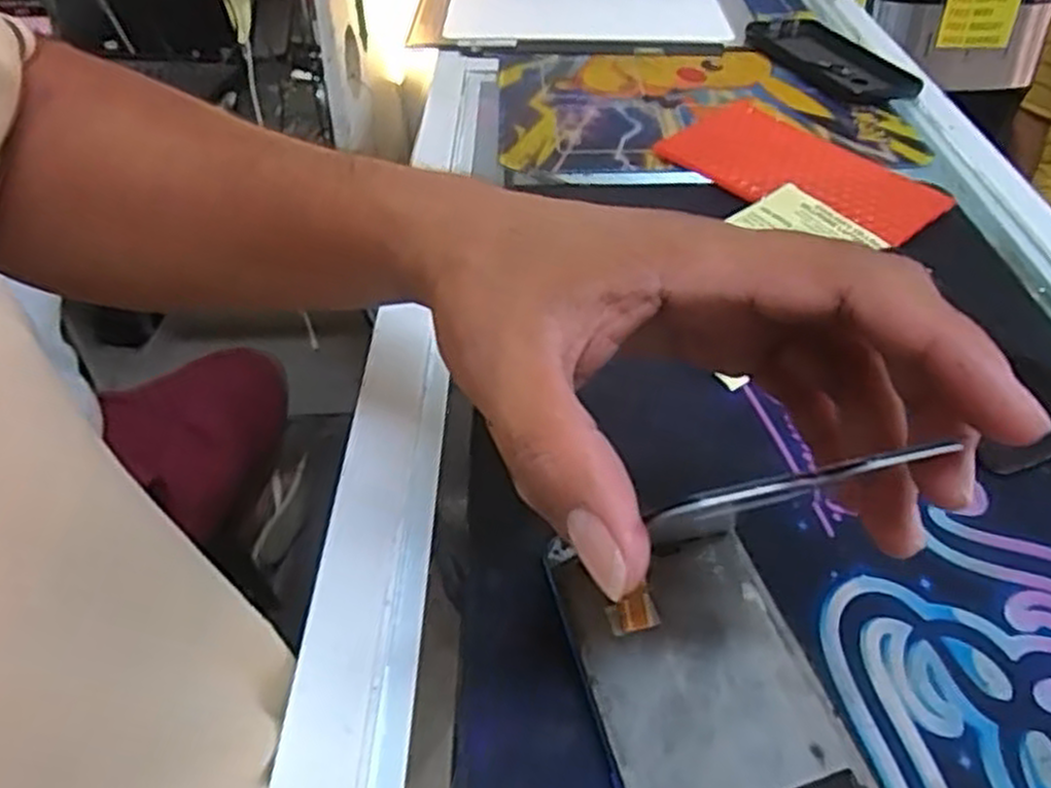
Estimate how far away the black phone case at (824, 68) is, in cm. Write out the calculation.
Edges: (754, 20), (897, 100)
Real size ~ 14.0 cm
Size in pixels = sqrt((897 - 754)**2 + (100 - 20)**2) = 164 px
Focal length ~ 810 px
Distance = focal length * real size / size in pixels = 810 * 14.0 / 164 = 69.1 cm
